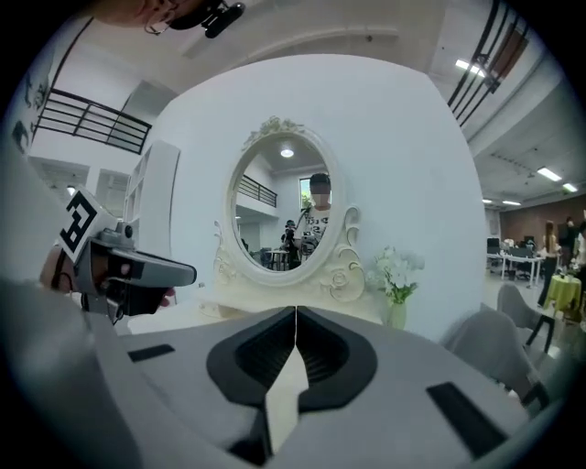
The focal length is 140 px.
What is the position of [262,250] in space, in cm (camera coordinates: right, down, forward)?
(-14.0, 6.2, 59.1)

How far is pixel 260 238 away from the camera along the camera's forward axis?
23.54 inches

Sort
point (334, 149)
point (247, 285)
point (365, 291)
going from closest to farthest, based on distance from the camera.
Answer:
point (365, 291) < point (334, 149) < point (247, 285)

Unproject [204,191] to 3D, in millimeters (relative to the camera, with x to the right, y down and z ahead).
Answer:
(-547, -270, 735)

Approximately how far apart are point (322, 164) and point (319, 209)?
0.175m

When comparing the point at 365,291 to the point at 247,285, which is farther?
the point at 247,285

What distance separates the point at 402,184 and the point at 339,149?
10.46 inches

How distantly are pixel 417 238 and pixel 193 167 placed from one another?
4.378 ft

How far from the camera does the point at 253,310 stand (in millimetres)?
423

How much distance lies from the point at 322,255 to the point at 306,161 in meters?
0.374

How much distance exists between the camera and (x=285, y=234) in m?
0.558

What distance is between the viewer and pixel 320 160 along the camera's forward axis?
19.39 inches

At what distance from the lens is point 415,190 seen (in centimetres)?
38.9

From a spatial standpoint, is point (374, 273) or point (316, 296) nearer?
point (374, 273)

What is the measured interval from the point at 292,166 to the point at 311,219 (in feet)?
0.802

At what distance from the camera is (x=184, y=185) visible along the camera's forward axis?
2.796ft

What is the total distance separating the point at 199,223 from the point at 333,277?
0.805 m

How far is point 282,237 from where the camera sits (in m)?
0.563

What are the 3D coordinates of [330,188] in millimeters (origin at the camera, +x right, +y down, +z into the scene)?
(131, -173, 475)

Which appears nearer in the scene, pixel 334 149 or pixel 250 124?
pixel 334 149

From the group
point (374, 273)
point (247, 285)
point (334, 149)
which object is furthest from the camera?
point (247, 285)

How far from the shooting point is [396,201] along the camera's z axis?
40.9 cm

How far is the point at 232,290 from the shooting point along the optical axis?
0.589 metres
